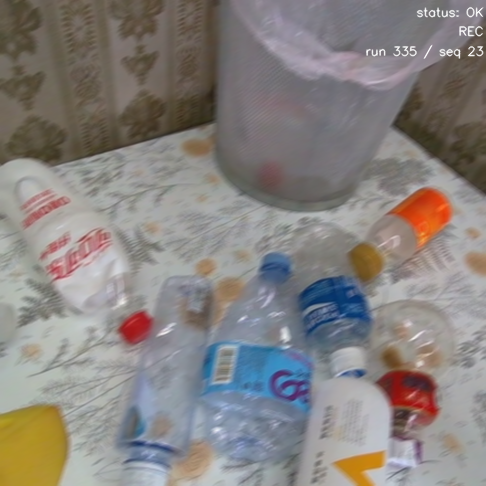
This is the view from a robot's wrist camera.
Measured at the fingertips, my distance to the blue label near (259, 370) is 26.1cm.
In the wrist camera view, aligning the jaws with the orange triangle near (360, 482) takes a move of 5.9cm right and 18.8cm down.
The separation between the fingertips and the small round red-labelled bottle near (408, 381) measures 30.4cm.
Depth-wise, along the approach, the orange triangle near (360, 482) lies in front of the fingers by 12.9cm.
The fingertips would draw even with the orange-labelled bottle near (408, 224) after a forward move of 39.4cm.
